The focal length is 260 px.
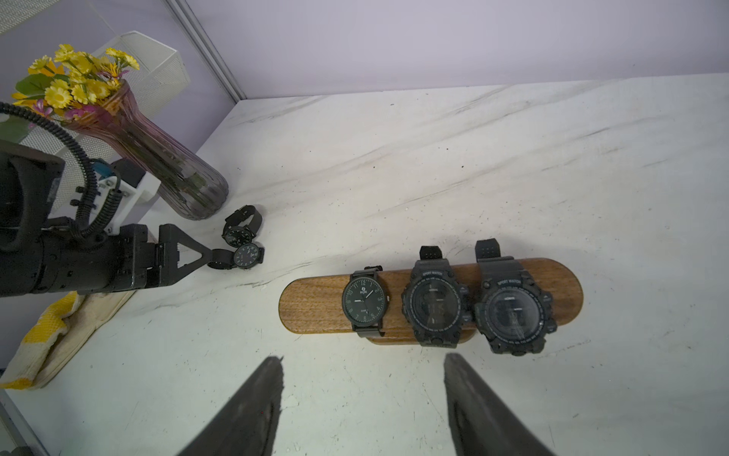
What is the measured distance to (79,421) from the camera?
13.45 inches

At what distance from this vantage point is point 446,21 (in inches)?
17.06

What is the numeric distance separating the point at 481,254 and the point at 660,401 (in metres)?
0.172

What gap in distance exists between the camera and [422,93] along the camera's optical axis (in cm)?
50.6

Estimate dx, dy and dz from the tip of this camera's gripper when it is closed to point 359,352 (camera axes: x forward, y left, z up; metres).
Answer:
(0.193, 0.001, -0.086)

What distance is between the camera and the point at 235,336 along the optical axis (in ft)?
1.123

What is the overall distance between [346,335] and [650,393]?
0.889 ft

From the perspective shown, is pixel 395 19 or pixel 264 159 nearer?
pixel 395 19

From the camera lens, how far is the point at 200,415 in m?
0.301

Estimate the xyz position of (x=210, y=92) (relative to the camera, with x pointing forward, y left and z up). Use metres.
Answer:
(0.695, 0.408, 0.332)

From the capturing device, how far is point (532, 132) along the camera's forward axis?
1.250 feet

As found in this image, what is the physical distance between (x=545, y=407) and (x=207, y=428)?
27.6 centimetres

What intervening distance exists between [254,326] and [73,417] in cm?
27.6

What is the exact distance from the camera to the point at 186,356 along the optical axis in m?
0.348

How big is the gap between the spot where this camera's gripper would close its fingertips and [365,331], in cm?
13.0

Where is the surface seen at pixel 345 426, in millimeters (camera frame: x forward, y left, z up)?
(256, 14, -190)

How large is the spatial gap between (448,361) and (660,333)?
0.904 feet

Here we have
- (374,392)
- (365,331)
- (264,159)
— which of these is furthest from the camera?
(264,159)

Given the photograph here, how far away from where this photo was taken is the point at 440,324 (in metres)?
0.194

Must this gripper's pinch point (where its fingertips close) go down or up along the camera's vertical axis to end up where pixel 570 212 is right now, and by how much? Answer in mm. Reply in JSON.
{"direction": "up", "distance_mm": 62}

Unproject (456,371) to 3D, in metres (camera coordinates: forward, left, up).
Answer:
(0.083, -0.032, -0.045)

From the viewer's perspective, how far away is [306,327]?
9.37 inches

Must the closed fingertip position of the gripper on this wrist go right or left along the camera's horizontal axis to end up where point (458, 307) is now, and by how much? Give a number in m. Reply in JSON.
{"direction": "right", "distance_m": 0.074}

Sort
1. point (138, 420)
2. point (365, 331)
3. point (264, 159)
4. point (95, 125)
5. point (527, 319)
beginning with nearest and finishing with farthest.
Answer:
point (527, 319) → point (365, 331) → point (138, 420) → point (95, 125) → point (264, 159)

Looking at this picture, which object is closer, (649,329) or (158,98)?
(649,329)

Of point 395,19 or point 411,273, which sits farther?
point 395,19

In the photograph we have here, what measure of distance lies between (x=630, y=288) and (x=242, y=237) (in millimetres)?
483
